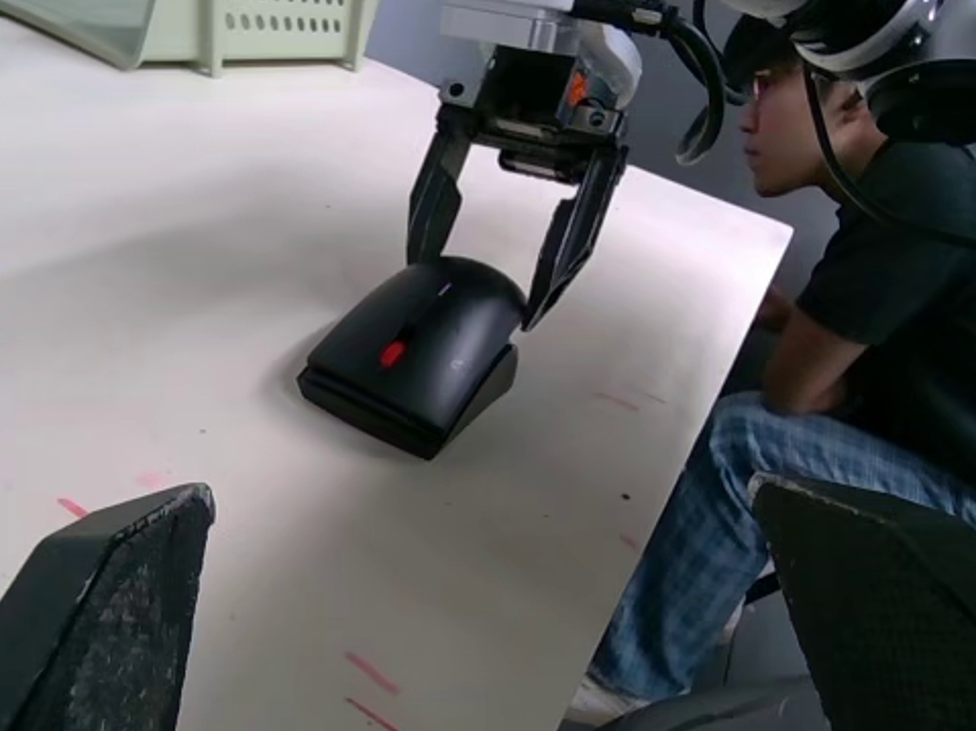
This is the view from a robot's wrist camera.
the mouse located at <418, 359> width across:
6 centimetres.
